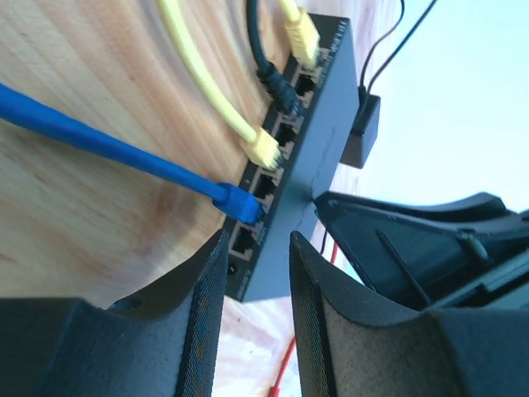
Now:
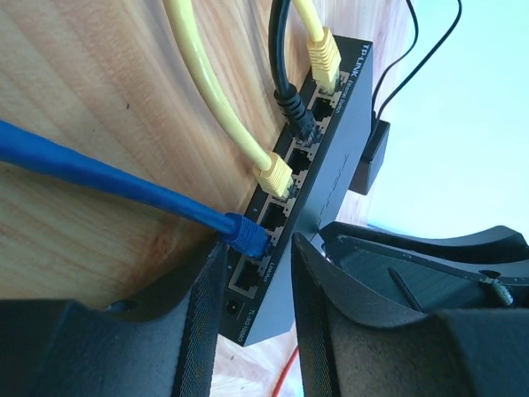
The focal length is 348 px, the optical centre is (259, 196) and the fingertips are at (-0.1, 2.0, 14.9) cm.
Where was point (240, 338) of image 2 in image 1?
[239, 295]
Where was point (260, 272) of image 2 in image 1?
[254, 236]
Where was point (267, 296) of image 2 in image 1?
[262, 257]
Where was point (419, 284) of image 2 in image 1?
[404, 243]
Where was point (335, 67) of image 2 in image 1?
[313, 44]
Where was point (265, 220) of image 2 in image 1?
[258, 190]
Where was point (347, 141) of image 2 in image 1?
[332, 115]
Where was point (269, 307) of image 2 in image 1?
[264, 269]
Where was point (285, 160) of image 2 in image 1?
[271, 133]
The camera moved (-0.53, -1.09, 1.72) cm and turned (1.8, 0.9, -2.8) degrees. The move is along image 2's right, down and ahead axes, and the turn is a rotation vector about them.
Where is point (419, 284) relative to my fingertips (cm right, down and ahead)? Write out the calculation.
Match in image 1: (404, 243)
Lens distortion: small
Without the rotation = (404, 243) rotated by (-1.8, -0.9, 2.8) degrees = (396, 261)
Disparity in x = 396 - 419 = -23 px
Pixels from centre = 396 - 259 = 137 px
Depth = (focal length × move right - pixels from centre × move ahead) / disparity = (348 × (-0.53) - 137 × 1.72) / (-23) = (-184.44 - 235.64) / (-23) = -420.08 / (-23) = 18.3 cm
Right of the camera = (x - centre x) × depth / focal length = (419 - 259) × 18.3 / 348 = 8.4 cm
Down from the camera = (y - centre y) × depth / focal length = (284 - 196) × 18.3 / 348 = 4.6 cm
Offset = (right, down, depth) - fingertips = (8.4, 4.6, 18.3) - (-0.1, 2.0, 14.9) = (8.5, 2.6, 3.4) cm
Between the fingers? no
